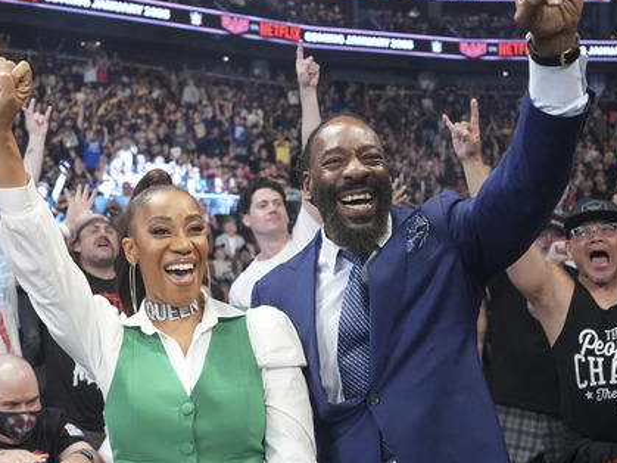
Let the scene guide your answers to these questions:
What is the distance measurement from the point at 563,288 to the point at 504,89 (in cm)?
2298

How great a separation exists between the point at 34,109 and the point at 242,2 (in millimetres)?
19405

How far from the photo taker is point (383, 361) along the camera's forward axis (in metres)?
2.01

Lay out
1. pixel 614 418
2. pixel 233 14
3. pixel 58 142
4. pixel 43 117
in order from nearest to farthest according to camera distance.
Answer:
pixel 614 418
pixel 43 117
pixel 58 142
pixel 233 14

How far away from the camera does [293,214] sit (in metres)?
11.1

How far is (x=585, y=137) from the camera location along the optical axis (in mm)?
20687

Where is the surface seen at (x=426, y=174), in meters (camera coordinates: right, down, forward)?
(2.42, -1.17, 19.61)

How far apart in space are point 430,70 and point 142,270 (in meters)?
24.1

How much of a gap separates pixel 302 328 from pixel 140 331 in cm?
37

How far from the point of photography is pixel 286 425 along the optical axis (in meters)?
1.86

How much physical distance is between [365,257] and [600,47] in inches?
933

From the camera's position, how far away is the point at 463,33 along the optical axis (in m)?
24.8

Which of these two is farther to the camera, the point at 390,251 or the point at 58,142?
the point at 58,142

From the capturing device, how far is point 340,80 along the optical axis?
2463cm

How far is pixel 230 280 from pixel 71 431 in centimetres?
543

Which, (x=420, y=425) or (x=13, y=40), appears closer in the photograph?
(x=420, y=425)

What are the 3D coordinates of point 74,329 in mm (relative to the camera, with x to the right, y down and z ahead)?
(-472, 197, 1870)

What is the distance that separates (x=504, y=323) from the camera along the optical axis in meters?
4.36

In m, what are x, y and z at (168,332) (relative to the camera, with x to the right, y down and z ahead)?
(-0.30, 0.21, 1.97)

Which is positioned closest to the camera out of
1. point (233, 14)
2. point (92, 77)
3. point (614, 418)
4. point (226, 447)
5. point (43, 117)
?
point (226, 447)

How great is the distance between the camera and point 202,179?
1567 centimetres

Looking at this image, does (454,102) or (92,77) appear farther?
(454,102)

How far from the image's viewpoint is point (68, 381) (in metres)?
4.18
